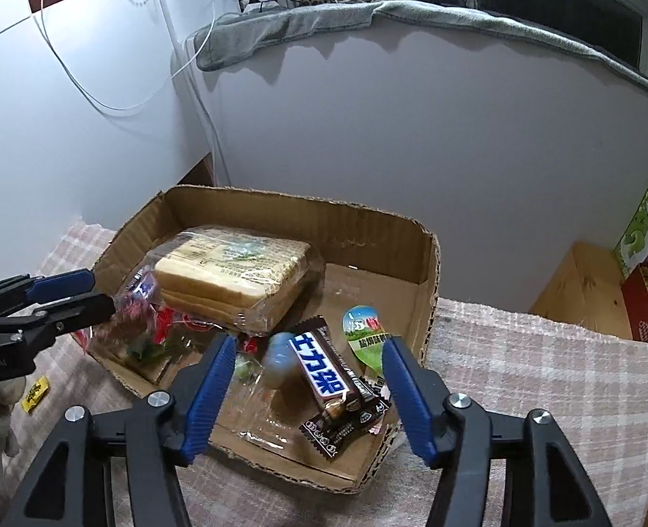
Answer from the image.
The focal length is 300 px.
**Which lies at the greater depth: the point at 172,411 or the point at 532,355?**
The point at 532,355

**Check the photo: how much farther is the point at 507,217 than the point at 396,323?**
About 36.8 centimeters

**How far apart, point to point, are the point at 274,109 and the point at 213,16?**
About 35.8 centimeters

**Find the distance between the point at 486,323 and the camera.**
About 20.4 centimeters

